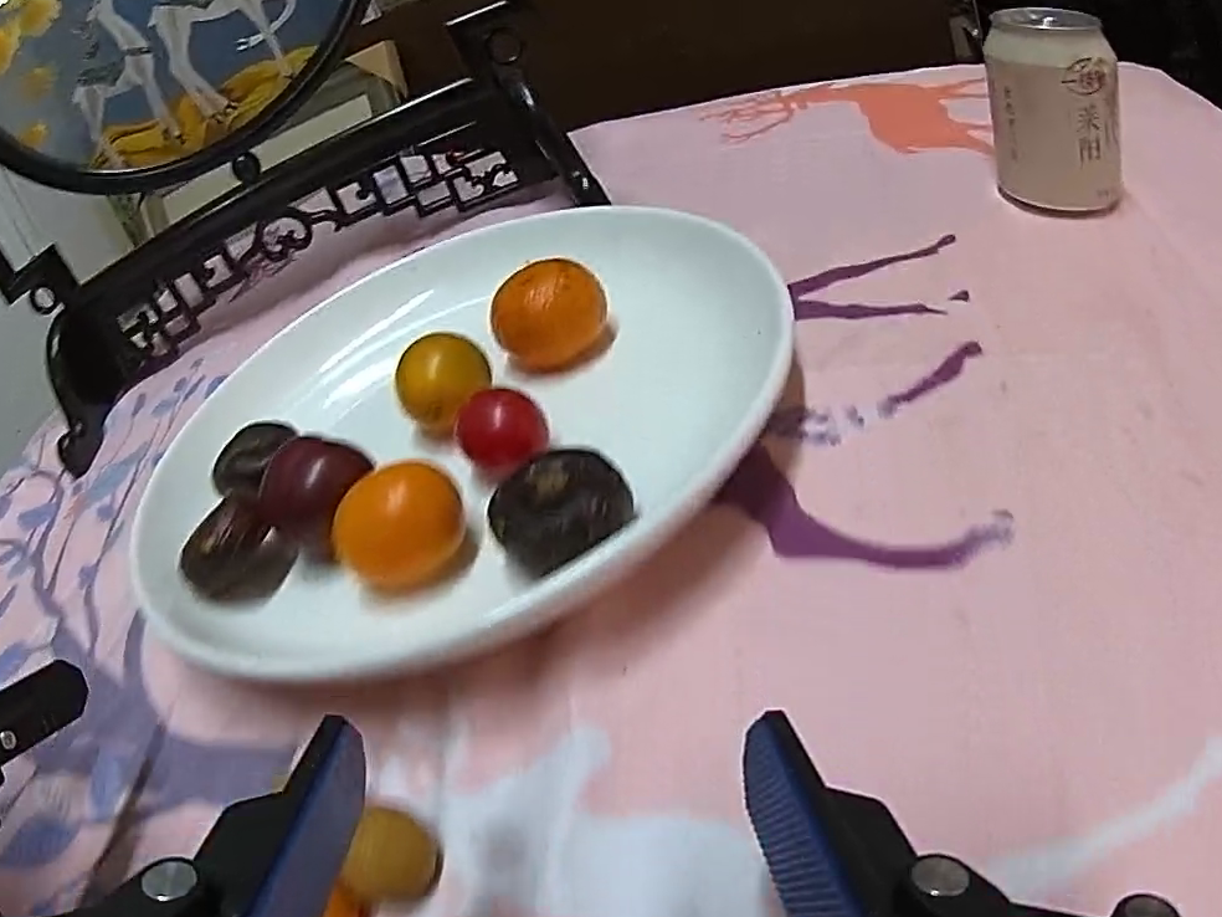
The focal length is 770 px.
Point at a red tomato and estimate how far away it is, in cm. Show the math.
Pixel: (497, 426)
Opposite edges: (463, 451), (535, 404)
Size in pixels = sqrt((535 - 463)^2 + (451 - 404)^2) = 86 px
Actual size ≈ 2.7 cm
Distance = focal length * actual size / size in pixels = 770 * 2.7 / 86 = 24.2 cm
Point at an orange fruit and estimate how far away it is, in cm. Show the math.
Pixel: (553, 308)
Opposite edges: (502, 345), (598, 281)
Size in pixels = sqrt((598 - 502)^2 + (345 - 281)^2) = 115 px
Actual size ≈ 4.4 cm
Distance = focal length * actual size / size in pixels = 770 * 4.4 / 115 = 29.5 cm
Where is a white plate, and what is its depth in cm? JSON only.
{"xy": [691, 375], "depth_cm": 25.9}
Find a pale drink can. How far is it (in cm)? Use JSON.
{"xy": [1050, 62], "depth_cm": 22.4}
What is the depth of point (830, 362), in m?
0.25
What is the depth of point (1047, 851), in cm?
12.3
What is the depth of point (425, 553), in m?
0.22
